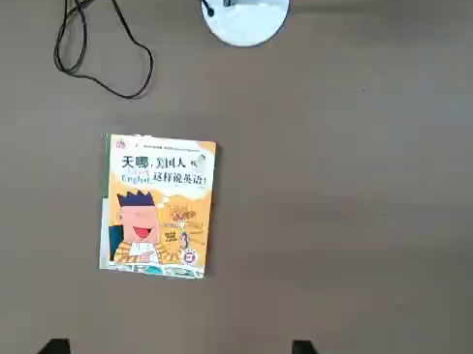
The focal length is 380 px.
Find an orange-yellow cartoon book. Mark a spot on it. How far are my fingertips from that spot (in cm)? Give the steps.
Where the fingertips would meet: pixel (183, 345), depth ≈ 15.6 cm
Orange-yellow cartoon book: pixel (158, 208), depth ≈ 64.8 cm
Ahead = object depth - fingertip depth = 64.8 - 15.6 = 49.2 cm
Right of the fingertips ≈ -6.9 cm
Down from the fingertips ≈ -7.7 cm
Distance = √(ahead² + right² + down²) = √(49.2² + (-6.9)² + (-7.7)²) = 50.3 cm
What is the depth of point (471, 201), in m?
0.66
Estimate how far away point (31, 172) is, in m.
0.66
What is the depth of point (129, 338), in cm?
71.4
